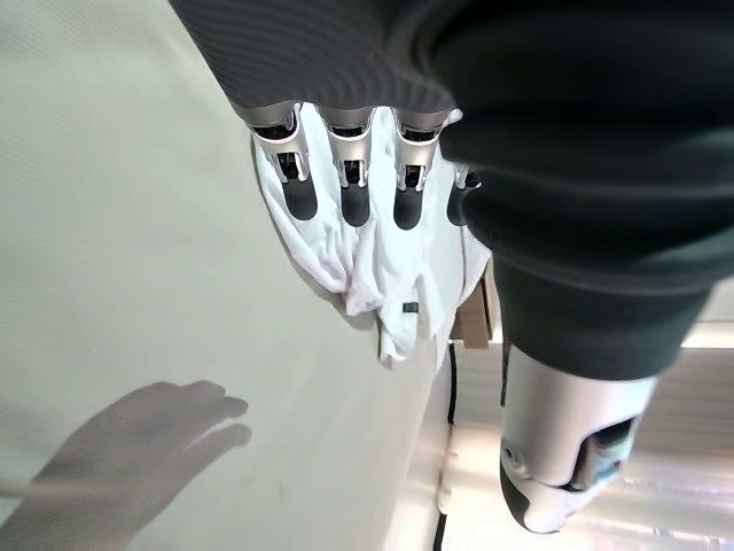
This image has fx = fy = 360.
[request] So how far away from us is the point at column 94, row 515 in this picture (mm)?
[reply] 202 mm
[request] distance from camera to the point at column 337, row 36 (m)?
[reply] 0.064 m
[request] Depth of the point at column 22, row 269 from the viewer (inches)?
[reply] 6.3 in
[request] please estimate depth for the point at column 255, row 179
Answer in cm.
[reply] 25.7 cm
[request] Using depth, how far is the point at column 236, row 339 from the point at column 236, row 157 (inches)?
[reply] 4.9 in
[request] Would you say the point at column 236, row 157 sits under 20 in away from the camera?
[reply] yes
